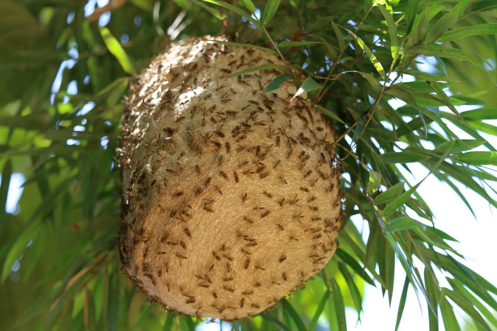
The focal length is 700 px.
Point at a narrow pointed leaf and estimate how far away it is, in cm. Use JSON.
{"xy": [390, 29], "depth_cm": 76.9}
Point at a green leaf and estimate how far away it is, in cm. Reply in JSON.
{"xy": [443, 54], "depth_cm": 78.6}
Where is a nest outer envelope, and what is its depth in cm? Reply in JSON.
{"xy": [224, 184], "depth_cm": 78.6}
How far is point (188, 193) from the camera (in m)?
0.785
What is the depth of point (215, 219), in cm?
79.1
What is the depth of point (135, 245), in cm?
80.8
